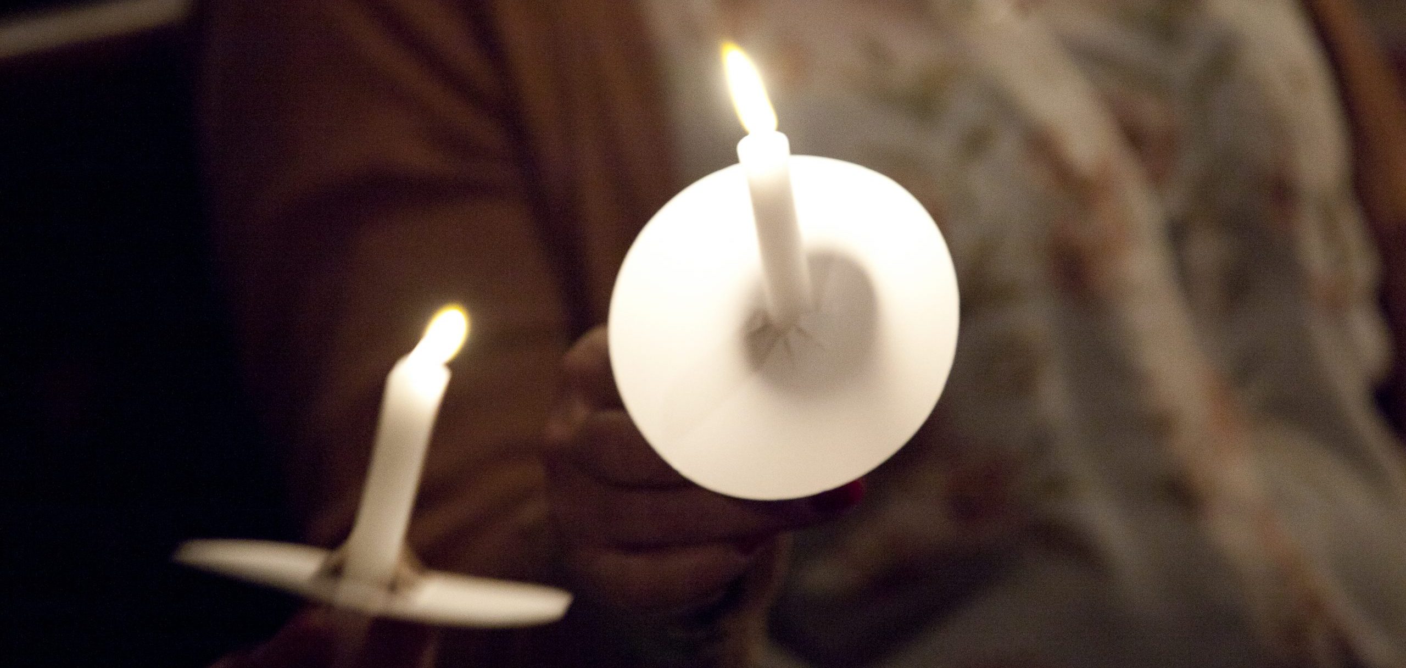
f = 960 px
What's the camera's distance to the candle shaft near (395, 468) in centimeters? 23.9
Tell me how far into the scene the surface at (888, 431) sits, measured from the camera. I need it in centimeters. 23.2
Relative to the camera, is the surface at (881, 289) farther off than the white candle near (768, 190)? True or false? True
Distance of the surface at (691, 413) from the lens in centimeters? 23.7
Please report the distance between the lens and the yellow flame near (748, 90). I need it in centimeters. 22.5
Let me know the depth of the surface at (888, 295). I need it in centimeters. 23.7
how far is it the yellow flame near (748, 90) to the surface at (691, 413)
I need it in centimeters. 7.9
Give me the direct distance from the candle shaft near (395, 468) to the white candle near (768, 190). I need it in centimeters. 11.7
